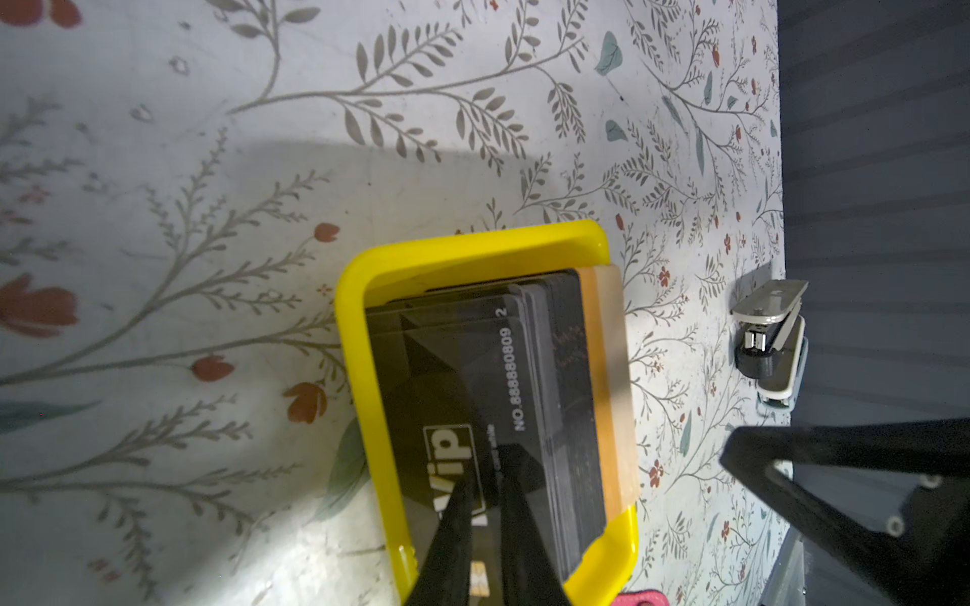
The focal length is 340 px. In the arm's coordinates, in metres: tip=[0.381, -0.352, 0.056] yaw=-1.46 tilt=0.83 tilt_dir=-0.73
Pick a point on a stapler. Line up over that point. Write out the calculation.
Stapler: at (769, 358)
Going straight down, the gripper lands at: (484, 495)
Offset right in the picture ≈ 0.332 m
Offset up in the picture ≈ 0.013 m
Picture right, in the arm's axes = (cos(yaw), sin(yaw)) = (cos(-1.46), sin(-1.46)) = (0.111, -0.994)
Picture up, in the arm's axes = (-sin(yaw), cos(yaw)) = (0.994, 0.111)
Move = offset right × picture right + offset up × picture up = 0.332 × (0.111, -0.994) + 0.013 × (0.994, 0.111) = (0.050, -0.329) m
Goal = tip + move = (0.381, -0.352) + (0.050, -0.329) = (0.431, -0.681) m
Distance to move = √(0.050² + (-0.329)²) = 0.333 m
Lined up already (within 0.02 m)? 0.333 ≥ 0.02, so no
